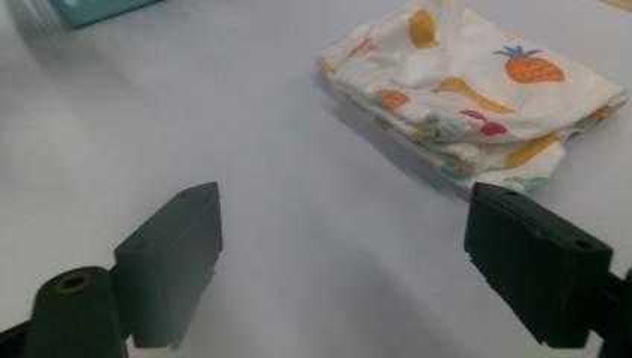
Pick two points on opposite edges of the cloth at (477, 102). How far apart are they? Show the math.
Actual size ≈ 14.5 cm
Edge pixels: (348, 32), (564, 149)
Apparent size = √((564 - 348)² + (149 - 32)²) = 246 px
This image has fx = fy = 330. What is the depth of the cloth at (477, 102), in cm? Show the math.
Depth = focal length · actual size / apparent size = 330 · 14.5 / 246 = 19.5 cm
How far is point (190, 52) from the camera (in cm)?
25.2
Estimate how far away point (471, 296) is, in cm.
13.9
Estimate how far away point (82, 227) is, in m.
0.165
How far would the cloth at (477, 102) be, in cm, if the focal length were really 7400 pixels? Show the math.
Depth = focal length · actual size / apparent size = 7400 · 14.5 / 246 = 436.2 cm
